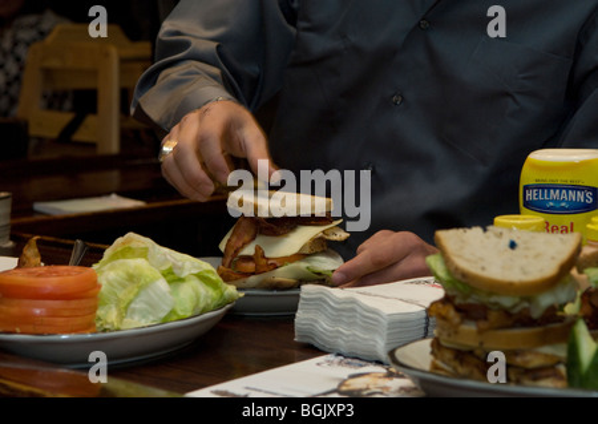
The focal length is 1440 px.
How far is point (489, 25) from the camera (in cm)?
193.3
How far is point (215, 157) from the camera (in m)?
1.691
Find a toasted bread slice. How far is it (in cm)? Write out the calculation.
Pixel: (508, 258)
Edge pixels: (441, 254), (576, 261)
Size in the image = sqrt((576 - 441)^2 + (261 - 254)^2) = 135 px
True size: about 10.8 cm
Depth = focal length * true size / size in the image = 1440 * 10.8 / 135 = 115.2 cm
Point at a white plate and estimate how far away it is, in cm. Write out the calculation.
Pixel: (262, 299)
Edge pixels: (199, 258), (295, 311)
Size in the image = sqrt((295 - 199)^2 + (311 - 258)^2) = 110 px
True size: about 11.6 cm
Depth = focal length * true size / size in the image = 1440 * 11.6 / 110 = 151.9 cm
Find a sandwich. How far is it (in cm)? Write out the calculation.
Pixel: (504, 303)
Edge pixels: (501, 227), (508, 382)
Size in the image = sqrt((508 - 501)^2 + (382 - 227)^2) = 155 px
True size: about 12.3 cm
Depth = focal length * true size / size in the image = 1440 * 12.3 / 155 = 114.3 cm
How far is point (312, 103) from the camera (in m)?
2.117
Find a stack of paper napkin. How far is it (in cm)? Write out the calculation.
Pixel: (366, 317)
Edge pixels: (295, 324), (443, 294)
Size in the image = sqrt((443 - 295)^2 + (324 - 294)^2) = 151 px
True size: about 14.2 cm
Depth = focal length * true size / size in the image = 1440 * 14.2 / 151 = 135.4 cm
